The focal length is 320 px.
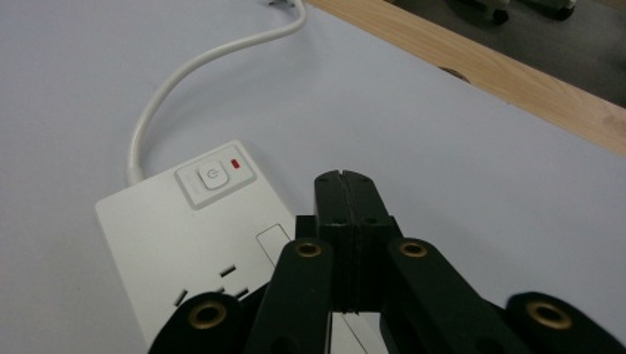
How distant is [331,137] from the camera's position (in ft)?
0.76

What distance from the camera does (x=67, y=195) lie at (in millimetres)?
191

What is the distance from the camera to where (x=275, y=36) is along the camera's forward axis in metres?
0.23

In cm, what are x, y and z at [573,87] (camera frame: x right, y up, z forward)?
(25.8, 8.8, 31.5)

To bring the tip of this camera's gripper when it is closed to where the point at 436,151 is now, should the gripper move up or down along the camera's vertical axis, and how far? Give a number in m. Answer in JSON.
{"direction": "up", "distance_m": 0.025}

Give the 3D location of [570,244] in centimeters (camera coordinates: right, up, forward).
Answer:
(16.1, -4.2, 19.9)

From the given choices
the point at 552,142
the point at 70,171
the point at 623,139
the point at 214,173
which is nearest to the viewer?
the point at 214,173

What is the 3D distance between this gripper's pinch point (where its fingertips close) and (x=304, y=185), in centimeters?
9.7

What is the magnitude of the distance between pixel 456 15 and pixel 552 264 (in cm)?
160.0

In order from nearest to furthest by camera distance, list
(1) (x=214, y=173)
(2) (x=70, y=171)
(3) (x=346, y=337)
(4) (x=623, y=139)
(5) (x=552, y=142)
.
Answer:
(3) (x=346, y=337) → (1) (x=214, y=173) → (2) (x=70, y=171) → (5) (x=552, y=142) → (4) (x=623, y=139)

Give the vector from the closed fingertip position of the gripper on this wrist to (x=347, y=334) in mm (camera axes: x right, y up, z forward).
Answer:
(7, -63, 28)

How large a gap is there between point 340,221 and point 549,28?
1.90 m

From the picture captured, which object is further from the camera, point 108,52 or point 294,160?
point 108,52

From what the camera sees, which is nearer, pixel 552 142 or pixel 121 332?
pixel 121 332

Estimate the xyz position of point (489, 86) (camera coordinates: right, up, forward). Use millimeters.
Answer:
(169, 86, 305)

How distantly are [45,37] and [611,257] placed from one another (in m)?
0.44

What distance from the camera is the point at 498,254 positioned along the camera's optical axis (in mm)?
192

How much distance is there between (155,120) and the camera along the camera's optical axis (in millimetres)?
227

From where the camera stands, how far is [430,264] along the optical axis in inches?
2.60

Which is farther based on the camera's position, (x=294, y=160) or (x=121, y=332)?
(x=294, y=160)

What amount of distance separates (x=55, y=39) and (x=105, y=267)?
0.705 feet

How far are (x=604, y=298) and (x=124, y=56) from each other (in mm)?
369

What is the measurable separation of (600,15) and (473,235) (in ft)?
6.79

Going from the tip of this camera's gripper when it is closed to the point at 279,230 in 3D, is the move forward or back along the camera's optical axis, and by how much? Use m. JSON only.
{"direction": "forward", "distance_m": 0.051}

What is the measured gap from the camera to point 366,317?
141 millimetres

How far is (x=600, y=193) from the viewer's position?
0.22 meters

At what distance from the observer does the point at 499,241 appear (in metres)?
0.20
